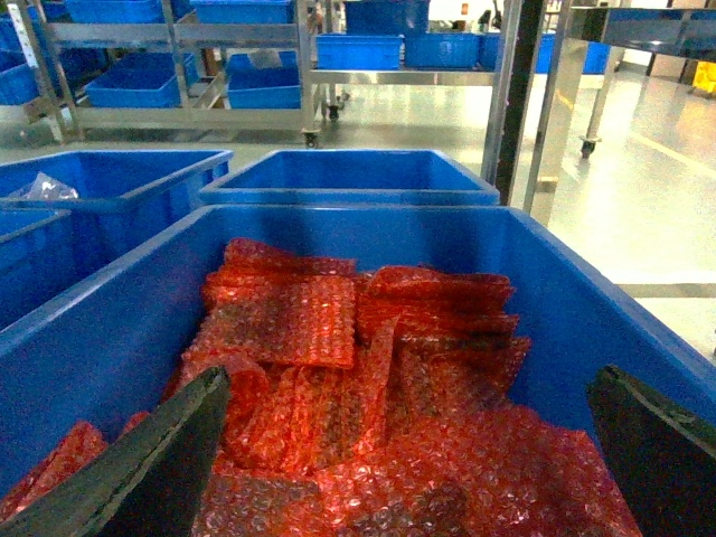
Q: Am I, at my fingertips, closer than 50 centimetres to the big blue bin located at (93,357)?
A: Yes
